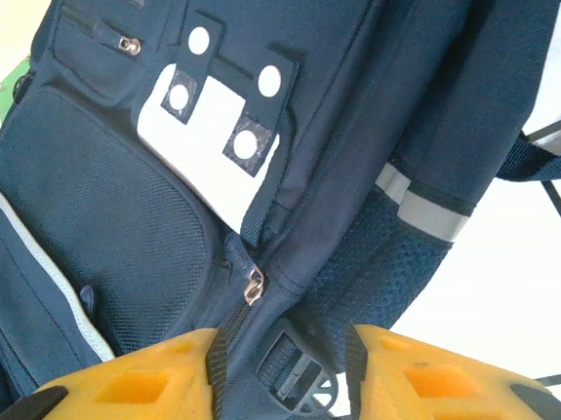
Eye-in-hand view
What distance is the spot at pixel [445, 240] from the camera at?
A: 0.06m
B: 0.15m
C: 0.09m
D: 0.23m
Answer: B
the spot at pixel [300, 110] vs the spot at pixel [89, 254], which is further away
A: the spot at pixel [89, 254]
B: the spot at pixel [300, 110]
Answer: A
Give me the depth of the spot at pixel [78, 280].
A: 0.07m
B: 0.24m
C: 0.13m
D: 0.47m
Answer: B
Please tell me the depth of the spot at pixel [162, 401] as seen from the camera.
A: 0.12m
B: 0.06m
Answer: B
Looking from the camera, how much further away is the spot at pixel [80, 12] than the spot at pixel [200, 301]?
A: 0.05m
B: 0.08m
Answer: B
Work out how far the spot at pixel [300, 110] is from the spot at pixel [80, 12].
A: 0.21m
B: 0.32m
Answer: A
